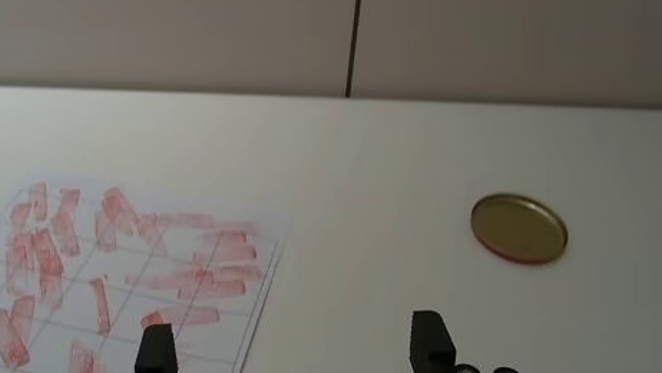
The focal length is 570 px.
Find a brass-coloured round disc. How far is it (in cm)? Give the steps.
Pixel: (523, 231)
Opposite edges: (471, 213), (566, 245)
Apparent span = √((566 − 471)² + (245 − 213)²) = 100 px
True span ≈ 6.5 cm
Depth = focal length × true span / apparent span = 570 × 6.5 / 100 = 37.0 cm
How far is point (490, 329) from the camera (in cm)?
33.5
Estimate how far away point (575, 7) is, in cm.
45.5
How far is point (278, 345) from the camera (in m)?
0.323
